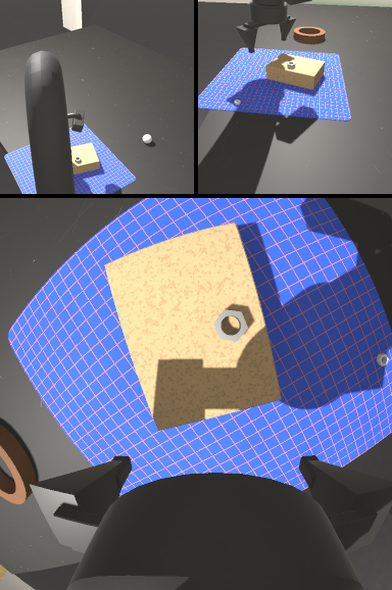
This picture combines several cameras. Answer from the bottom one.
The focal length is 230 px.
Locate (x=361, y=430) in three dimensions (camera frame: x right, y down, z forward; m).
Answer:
(0.152, 0.034, 0.172)

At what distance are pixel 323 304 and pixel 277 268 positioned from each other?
44mm

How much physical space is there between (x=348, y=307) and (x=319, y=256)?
4.6cm

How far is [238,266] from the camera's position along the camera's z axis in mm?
113

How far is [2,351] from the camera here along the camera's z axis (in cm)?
17.6

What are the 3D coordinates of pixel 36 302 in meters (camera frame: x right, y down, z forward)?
(-0.143, -0.080, 0.158)

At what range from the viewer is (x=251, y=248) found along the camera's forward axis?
0.136 metres

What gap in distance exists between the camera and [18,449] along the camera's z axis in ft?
0.671

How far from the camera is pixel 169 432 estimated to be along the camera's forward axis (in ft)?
0.607

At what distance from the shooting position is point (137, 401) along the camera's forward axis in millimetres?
179

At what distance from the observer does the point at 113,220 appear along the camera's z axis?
135 mm

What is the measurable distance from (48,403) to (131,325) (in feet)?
0.419

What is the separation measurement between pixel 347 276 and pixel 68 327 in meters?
0.226

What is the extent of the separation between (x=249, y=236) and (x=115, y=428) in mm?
186

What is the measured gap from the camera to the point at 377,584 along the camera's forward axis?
583 mm

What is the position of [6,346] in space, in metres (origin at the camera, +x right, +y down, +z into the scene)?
(-0.193, -0.047, 0.174)

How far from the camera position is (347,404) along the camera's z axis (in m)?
0.166
